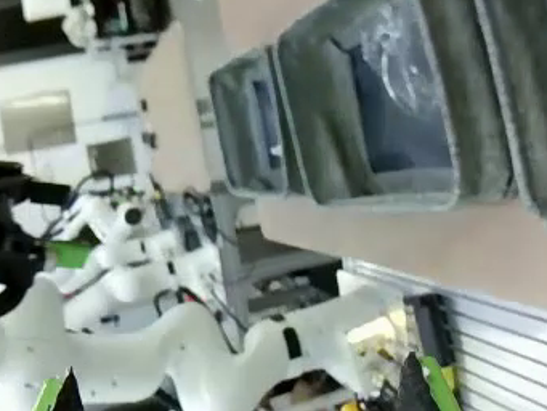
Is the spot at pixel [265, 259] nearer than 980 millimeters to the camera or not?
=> No
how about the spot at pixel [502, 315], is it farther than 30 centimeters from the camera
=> Yes
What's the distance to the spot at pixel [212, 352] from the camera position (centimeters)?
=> 92.7 centimeters
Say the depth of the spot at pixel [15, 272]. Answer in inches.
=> 16.7 inches
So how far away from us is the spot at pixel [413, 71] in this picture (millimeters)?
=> 598 millimeters
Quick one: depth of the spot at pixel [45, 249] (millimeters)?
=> 442 millimeters
